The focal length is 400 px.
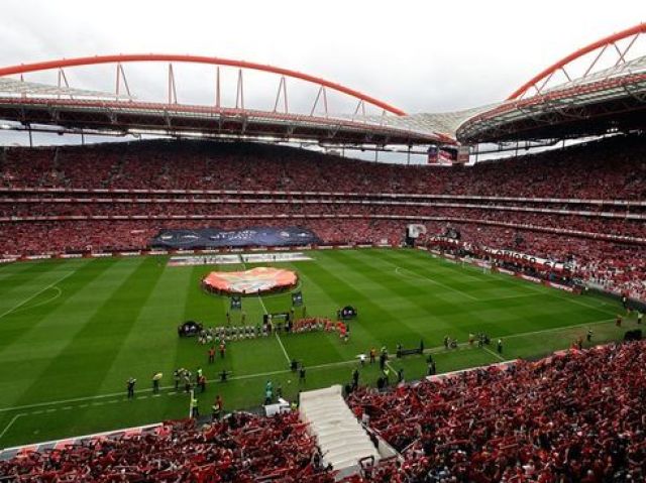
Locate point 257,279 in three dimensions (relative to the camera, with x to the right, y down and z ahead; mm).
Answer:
(-6032, 3554, 36812)

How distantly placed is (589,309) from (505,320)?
8.63 meters

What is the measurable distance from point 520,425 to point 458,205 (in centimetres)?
5973

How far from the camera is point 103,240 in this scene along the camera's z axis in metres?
52.4

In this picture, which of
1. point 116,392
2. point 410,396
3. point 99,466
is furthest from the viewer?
point 116,392

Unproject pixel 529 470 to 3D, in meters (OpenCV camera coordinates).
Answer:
(5.09, 5.65, 9.79)

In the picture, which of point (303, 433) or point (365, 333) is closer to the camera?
point (303, 433)

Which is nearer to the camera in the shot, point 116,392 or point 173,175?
point 116,392

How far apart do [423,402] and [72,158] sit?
223 ft

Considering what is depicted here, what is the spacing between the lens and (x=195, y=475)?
963 cm

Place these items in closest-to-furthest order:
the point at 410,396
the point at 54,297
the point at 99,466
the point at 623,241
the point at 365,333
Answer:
the point at 99,466 < the point at 410,396 < the point at 365,333 < the point at 54,297 < the point at 623,241

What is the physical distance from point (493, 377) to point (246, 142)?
225 ft

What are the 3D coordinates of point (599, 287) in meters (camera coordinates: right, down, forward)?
(24.80, 4.17, 35.69)

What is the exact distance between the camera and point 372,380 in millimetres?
20328

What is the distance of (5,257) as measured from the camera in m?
46.1

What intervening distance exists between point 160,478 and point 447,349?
722 inches

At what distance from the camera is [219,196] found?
64250 mm

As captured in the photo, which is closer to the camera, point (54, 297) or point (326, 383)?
point (326, 383)

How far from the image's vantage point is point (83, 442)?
1349 centimetres

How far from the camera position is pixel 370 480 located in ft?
32.6

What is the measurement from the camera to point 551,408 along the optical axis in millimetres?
13398

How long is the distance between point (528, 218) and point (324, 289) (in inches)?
1450

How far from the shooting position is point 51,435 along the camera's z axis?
1566 cm
